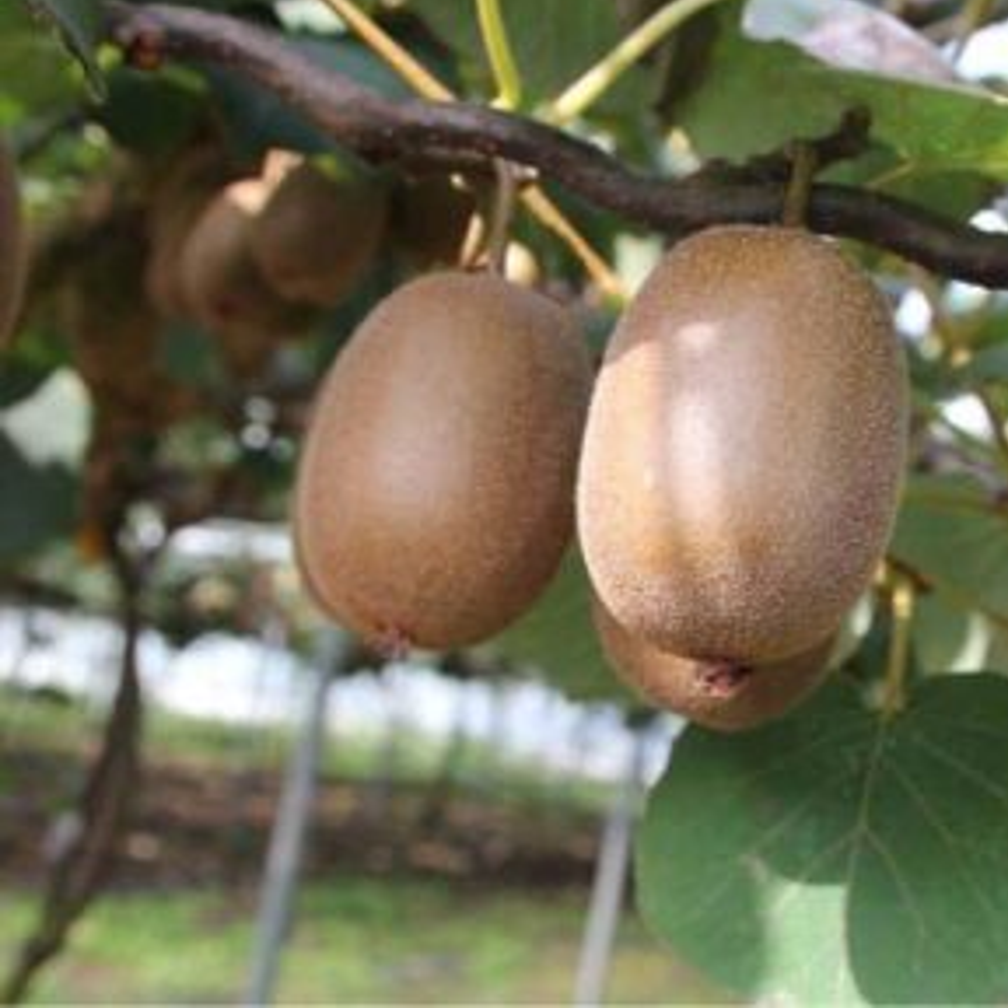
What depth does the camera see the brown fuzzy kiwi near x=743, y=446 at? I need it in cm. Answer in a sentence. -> The brown fuzzy kiwi near x=743, y=446 lies at roughly 45.1 centimeters from the camera.
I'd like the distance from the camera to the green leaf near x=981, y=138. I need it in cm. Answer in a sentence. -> From the lens, the green leaf near x=981, y=138 is about 49.1 centimeters away.
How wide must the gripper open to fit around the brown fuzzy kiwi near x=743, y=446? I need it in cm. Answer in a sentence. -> From the image, the width of the brown fuzzy kiwi near x=743, y=446 is estimated at 4.7 centimeters.
